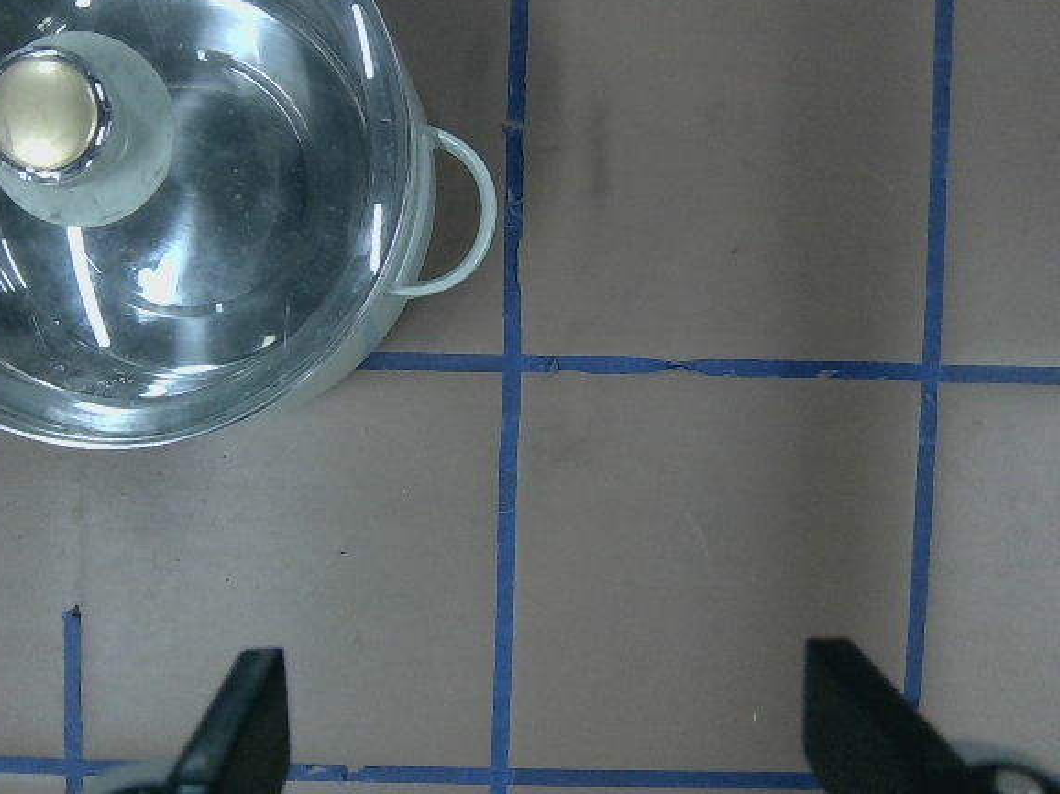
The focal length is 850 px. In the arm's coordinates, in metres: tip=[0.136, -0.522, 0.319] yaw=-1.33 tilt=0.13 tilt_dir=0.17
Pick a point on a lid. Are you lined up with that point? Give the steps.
Lid: pixel (149, 125)
Where the gripper would land: (496, 465)
Offset right in the picture ~ -0.125 m
Offset up in the picture ~ 0.144 m
Picture right, in the arm's axes = (cos(yaw), sin(yaw)) = (cos(-1.33), sin(-1.33)) = (0.238, -0.971)
Picture up, in the arm's axes = (-sin(yaw), cos(yaw)) = (0.971, 0.238)
Move = offset right * picture right + offset up * picture up = -0.125 * (0.238, -0.971) + 0.144 * (0.971, 0.238) = (0.110, 0.156) m
Target = tip + move = (0.136, -0.522) + (0.110, 0.156) = (0.246, -0.366) m
Distance to move = sqrt(0.110**2 + 0.156**2) = 0.191 m
Lined up (within 0.02 m)? 0.191 >= 0.02, so no
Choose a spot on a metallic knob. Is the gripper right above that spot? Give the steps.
Metallic knob: pixel (43, 110)
Where the gripper would land: (496, 465)
Offset right in the picture ~ -0.150 m
Offset up in the picture ~ 0.142 m
Picture right, in the arm's axes = (cos(yaw), sin(yaw)) = (cos(-1.33), sin(-1.33)) = (0.238, -0.971)
Picture up, in the arm's axes = (-sin(yaw), cos(yaw)) = (0.971, 0.238)
Move = offset right * picture right + offset up * picture up = -0.150 * (0.238, -0.971) + 0.142 * (0.971, 0.238) = (0.102, 0.179) m
Target = tip + move = (0.136, -0.522) + (0.102, 0.179) = (0.238, -0.343) m
Distance to move = sqrt(0.102**2 + 0.179**2) = 0.206 m
Lined up (within 0.02 m)? 0.206 >= 0.02, so no
